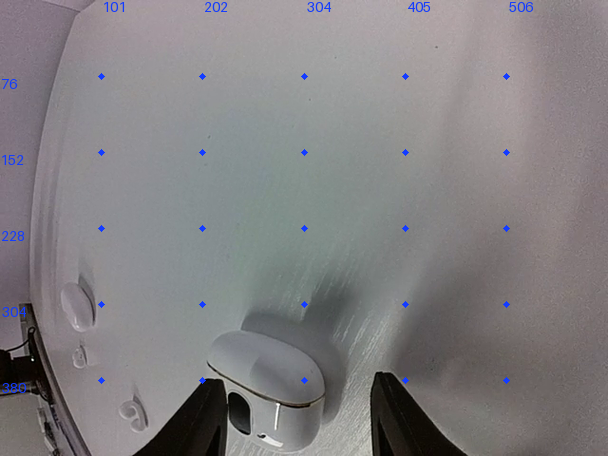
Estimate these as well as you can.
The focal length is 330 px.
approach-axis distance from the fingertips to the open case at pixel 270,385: 9 mm
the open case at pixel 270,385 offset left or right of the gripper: Left 8 mm
